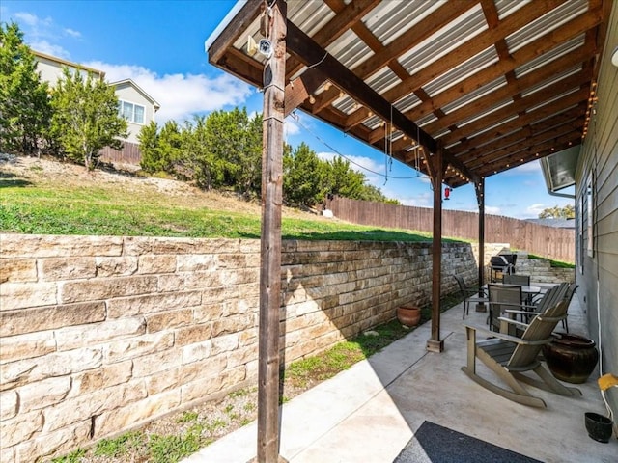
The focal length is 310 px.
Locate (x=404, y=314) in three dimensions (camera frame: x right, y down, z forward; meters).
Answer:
(1.63, 1.43, 5.37)

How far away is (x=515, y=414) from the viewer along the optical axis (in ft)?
8.95

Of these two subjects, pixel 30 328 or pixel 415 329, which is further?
pixel 415 329

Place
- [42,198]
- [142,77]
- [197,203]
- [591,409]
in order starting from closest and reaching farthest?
[591,409]
[42,198]
[197,203]
[142,77]

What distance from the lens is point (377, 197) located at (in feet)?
95.0

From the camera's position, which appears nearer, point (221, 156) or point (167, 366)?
point (167, 366)

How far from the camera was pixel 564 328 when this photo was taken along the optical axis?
5.20 meters

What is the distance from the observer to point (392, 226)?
658 inches

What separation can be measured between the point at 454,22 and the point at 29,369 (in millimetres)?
3939

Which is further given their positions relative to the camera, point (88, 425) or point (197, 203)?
point (197, 203)

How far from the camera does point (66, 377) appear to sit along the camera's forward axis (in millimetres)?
1990

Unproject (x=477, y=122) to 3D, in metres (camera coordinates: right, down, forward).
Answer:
(2.40, -1.56, 4.47)

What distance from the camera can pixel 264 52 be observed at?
6.38ft

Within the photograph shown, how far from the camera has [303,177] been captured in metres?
14.4

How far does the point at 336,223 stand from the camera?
1203cm

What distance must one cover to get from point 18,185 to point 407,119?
21.6ft

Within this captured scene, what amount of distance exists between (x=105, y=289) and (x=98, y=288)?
5 centimetres

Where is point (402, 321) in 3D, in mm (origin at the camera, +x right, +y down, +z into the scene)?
(1610, 1560, 5430)

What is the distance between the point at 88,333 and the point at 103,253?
53cm

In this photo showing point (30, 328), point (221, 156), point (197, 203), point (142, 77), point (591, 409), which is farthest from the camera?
point (142, 77)

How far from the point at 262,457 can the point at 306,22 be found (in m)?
3.12

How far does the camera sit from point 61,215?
2865 mm

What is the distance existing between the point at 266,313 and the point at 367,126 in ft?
10.9
